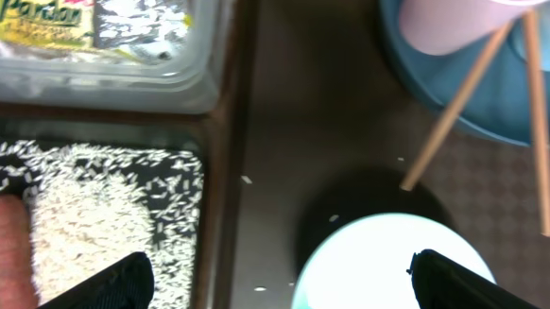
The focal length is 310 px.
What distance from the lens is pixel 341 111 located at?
0.759ft

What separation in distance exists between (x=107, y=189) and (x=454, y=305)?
22.4cm

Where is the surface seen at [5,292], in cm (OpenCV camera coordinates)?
(-16.9, 8.6, 19.2)

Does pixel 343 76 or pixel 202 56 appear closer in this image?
pixel 202 56

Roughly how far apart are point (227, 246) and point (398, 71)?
174 mm

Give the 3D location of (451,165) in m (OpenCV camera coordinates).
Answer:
(0.131, 0.008, 0.225)

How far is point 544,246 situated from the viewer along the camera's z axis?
0.217 metres

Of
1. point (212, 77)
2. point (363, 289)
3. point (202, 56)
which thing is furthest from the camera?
point (363, 289)

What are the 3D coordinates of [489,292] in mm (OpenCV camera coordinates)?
(45, 29, 63)

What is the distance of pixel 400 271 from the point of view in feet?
0.699

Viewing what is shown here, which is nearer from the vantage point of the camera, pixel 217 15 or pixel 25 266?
pixel 217 15

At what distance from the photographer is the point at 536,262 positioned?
21.5cm

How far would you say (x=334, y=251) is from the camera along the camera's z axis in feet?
0.699

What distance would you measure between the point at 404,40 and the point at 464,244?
0.149 meters

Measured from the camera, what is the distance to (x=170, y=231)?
21.9 cm

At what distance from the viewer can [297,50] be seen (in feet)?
0.782

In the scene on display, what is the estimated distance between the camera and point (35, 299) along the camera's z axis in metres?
0.202

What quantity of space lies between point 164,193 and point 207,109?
0.068m

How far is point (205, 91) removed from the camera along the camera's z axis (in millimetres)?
198

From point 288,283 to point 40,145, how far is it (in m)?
0.208

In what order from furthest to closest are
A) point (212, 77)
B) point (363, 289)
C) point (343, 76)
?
point (343, 76), point (363, 289), point (212, 77)

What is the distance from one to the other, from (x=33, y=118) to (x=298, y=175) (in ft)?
0.661
